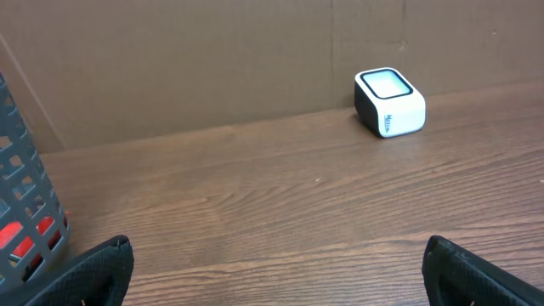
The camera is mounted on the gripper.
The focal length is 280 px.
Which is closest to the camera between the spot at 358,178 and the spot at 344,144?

The spot at 358,178.

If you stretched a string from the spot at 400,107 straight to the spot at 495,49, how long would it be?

32.8 cm.

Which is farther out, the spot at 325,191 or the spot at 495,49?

The spot at 495,49.

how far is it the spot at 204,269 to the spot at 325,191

18.5 cm.

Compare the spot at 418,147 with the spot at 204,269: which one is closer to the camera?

The spot at 204,269.

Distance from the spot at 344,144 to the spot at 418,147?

11.8 cm.

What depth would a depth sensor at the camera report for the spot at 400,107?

46.4 cm.

